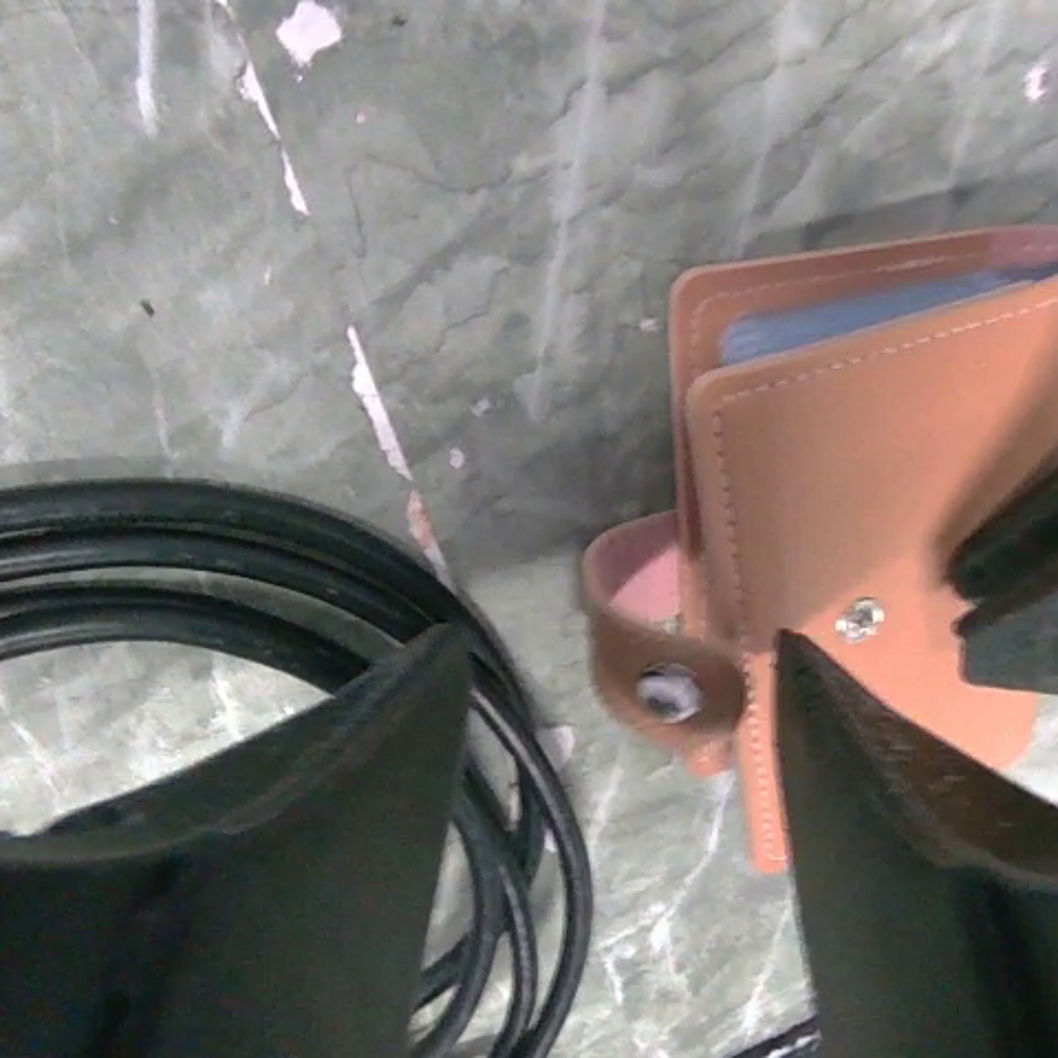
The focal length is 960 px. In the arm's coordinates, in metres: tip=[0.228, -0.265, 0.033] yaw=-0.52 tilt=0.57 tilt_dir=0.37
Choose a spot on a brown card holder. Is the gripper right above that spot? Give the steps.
Brown card holder: pixel (858, 441)
Spot straight below the gripper: (619, 646)
Error right in the image ~ 0.036 m
Error up in the image ~ 0.031 m
Image right, in the arm's axes = (cos(yaw), sin(yaw)) = (cos(-0.52), sin(-0.52)) = (0.868, -0.497)
Image up, in the arm's axes = (-sin(yaw), cos(yaw)) = (0.497, 0.868)
Move = error right * image right + error up * image up = 0.036 * (0.868, -0.497) + 0.031 * (0.497, 0.868) = (0.047, 0.009) m
Goal = tip + move = (0.228, -0.265) + (0.047, 0.009) = (0.275, -0.256) m
Length of the move = sqrt(0.047**2 + 0.009**2) = 0.048 m
Lined up (within 0.02 m)? 0.048 >= 0.02, so no
